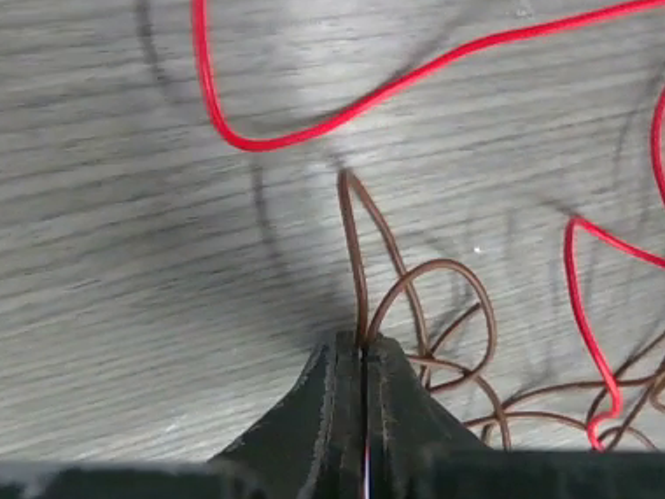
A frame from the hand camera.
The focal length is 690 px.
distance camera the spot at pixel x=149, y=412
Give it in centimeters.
14.3 centimeters
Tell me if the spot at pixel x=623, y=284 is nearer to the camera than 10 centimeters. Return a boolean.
False
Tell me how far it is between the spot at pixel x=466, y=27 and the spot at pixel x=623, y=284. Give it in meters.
0.086 meters
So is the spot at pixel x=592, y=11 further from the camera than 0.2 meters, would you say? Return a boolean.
False
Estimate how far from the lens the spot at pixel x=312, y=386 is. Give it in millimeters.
110 millimeters
